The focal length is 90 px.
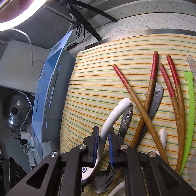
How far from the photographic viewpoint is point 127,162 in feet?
0.185

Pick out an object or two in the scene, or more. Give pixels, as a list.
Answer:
- green plastic spoon [190, 113]

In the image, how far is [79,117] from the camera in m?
0.178

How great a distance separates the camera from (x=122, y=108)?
0.095m

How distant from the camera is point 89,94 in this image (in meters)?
0.170

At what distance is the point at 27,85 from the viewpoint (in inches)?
16.35

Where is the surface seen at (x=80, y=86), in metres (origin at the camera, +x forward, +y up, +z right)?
(0.192, 0.025, -0.037)

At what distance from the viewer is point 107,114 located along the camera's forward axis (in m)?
0.139

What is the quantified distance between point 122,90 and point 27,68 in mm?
543

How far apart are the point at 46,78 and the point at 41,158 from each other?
0.289 metres

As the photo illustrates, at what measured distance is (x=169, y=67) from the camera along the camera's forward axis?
0.091 meters

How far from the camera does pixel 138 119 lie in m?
0.109

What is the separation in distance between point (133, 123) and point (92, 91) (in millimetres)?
91

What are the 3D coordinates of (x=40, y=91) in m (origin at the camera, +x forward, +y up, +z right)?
(0.318, 0.030, -0.227)

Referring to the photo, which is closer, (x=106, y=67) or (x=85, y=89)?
(x=106, y=67)

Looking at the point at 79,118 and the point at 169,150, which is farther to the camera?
the point at 79,118

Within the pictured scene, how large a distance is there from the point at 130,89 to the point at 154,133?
0.060 metres

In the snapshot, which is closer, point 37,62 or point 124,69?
point 124,69
